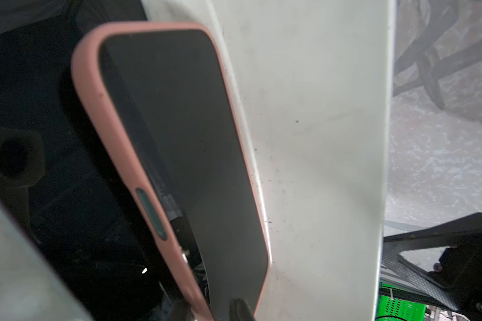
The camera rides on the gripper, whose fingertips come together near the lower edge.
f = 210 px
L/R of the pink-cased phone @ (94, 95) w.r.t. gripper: Left.
